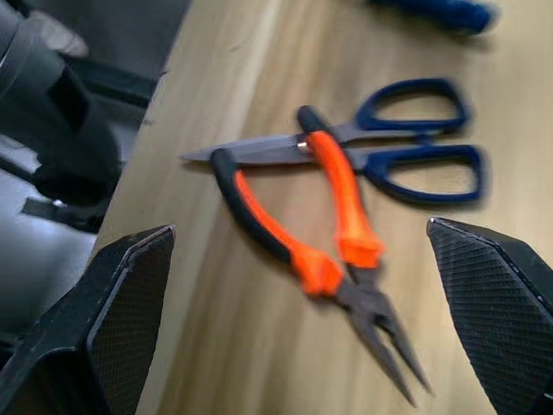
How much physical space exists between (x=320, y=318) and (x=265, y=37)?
0.564 feet

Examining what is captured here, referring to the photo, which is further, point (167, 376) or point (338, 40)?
point (338, 40)

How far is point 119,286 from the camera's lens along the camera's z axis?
0.066m

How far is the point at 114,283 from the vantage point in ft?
0.218

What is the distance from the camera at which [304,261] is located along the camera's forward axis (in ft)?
0.604

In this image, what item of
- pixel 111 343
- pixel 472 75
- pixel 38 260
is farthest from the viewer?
pixel 38 260

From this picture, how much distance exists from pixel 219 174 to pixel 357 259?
8.3cm

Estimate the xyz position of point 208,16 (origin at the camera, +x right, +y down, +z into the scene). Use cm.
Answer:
(-4.3, -12.1, 23.4)

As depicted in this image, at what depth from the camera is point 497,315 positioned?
7.3 cm

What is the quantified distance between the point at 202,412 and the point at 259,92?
173mm

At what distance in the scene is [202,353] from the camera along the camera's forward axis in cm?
17.5

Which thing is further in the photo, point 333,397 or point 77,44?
point 77,44

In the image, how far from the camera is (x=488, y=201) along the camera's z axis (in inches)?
8.79

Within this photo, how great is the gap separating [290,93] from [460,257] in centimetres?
16.3

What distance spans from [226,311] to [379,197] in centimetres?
10.6

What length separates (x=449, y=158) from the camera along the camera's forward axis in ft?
0.751

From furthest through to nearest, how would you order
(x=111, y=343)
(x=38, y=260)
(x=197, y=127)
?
(x=38, y=260), (x=197, y=127), (x=111, y=343)

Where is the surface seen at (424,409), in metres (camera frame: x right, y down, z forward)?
(0.073, 0.100, 0.182)

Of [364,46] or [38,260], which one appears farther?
[38,260]

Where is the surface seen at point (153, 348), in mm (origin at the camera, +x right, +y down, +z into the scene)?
(-28, 32, 84)

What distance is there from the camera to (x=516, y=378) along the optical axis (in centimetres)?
6.8

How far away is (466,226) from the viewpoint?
0.299 feet

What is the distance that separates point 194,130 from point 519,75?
223 millimetres
